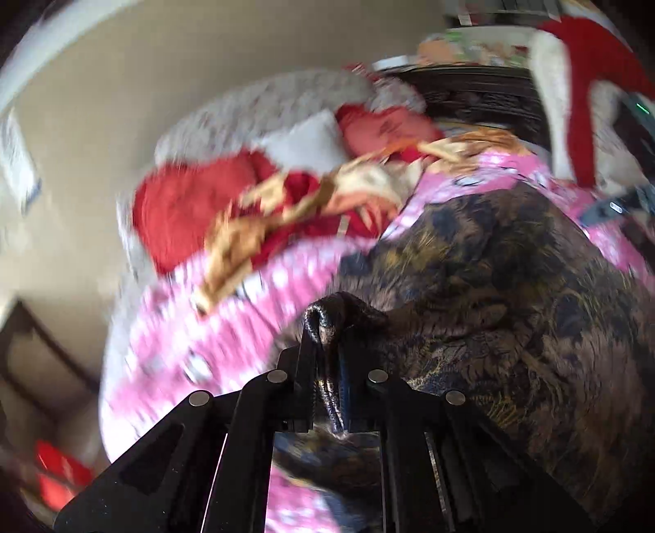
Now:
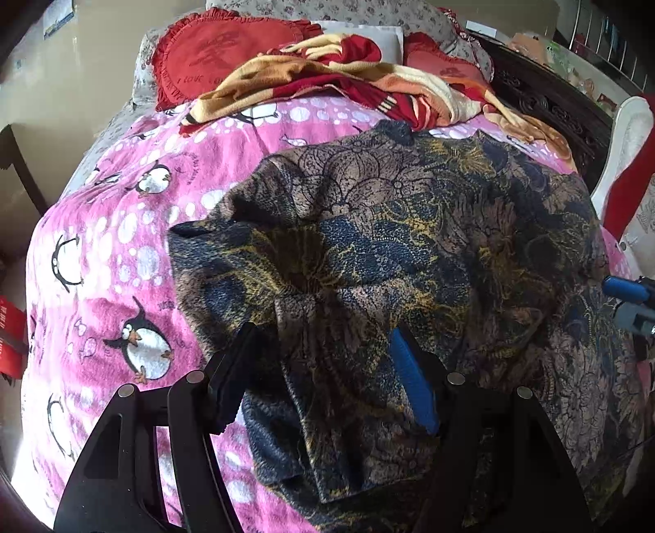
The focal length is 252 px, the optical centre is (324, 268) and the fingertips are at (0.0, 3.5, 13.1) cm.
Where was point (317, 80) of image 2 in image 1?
[280, 236]
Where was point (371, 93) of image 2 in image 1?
[326, 222]
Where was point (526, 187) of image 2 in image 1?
[479, 242]
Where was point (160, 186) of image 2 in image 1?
[206, 375]
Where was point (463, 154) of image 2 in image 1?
[416, 248]
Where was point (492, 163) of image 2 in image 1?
[444, 238]
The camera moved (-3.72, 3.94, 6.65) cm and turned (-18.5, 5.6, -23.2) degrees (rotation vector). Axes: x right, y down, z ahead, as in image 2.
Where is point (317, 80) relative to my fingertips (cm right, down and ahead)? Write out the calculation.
In image 1: (280, 236)
Lens distortion: too large to triangulate
Estimated depth: about 21.0 cm
Right of the camera: about -0.7 cm
Down from the camera: about -19.5 cm
Offset = (right, down, depth) - fingertips = (-0.7, -19.5, 21.0) - (0.0, 3.5, 13.1) = (-0.7, -23.0, 7.9) cm
Between the fingers? no
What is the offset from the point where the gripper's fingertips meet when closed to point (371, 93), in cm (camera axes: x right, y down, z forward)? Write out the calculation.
In image 1: (326, 222)
Lens distortion: too large to triangulate
Estimated depth: about 23.9 cm
Right of the camera: about 5.4 cm
Down from the camera: about -20.3 cm
Offset = (right, down, depth) - fingertips = (5.4, -20.3, 23.9) - (0.0, 3.5, 13.1) = (5.4, -23.8, 10.8) cm
Between the fingers? no
